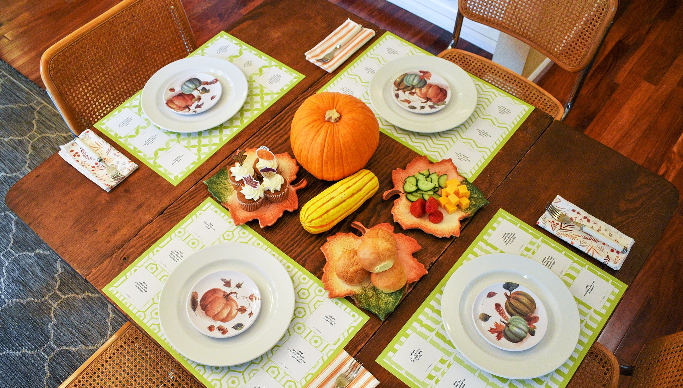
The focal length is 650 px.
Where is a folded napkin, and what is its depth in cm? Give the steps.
Location: (584, 237)
Opposite edges: (545, 211), (627, 255)
Apparent size = √((627 - 545)² + (255 - 211)²) = 93 px
True size ≈ 18.8 cm
Distance = focal length × true size / apparent size = 650 × 18.8 / 93 = 131.4 cm
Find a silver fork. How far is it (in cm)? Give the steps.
Location: (583, 227)
Opposite edges: (546, 207), (627, 251)
Apparent size = √((627 - 546)² + (251 - 207)²) = 92 px
True size ≈ 19.0 cm
Distance = focal length × true size / apparent size = 650 × 19.0 / 92 = 134.2 cm
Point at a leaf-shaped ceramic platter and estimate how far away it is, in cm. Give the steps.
Location: (267, 206)
Opposite edges: (214, 197), (305, 186)
Apparent size = √((305 - 214)² + (197 - 186)²) = 92 px
True size ≈ 19.4 cm
Distance = focal length × true size / apparent size = 650 × 19.4 / 92 = 137.1 cm
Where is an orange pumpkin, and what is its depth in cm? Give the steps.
Location: (334, 135)
Opposite edges: (294, 155), (374, 114)
Apparent size = √((374 - 294)² + (155 - 114)²) = 90 px
True size ≈ 18.3 cm
Distance = focal length × true size / apparent size = 650 × 18.3 / 90 = 132.2 cm
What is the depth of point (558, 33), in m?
1.67
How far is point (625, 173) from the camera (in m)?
1.40
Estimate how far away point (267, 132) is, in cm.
148.4
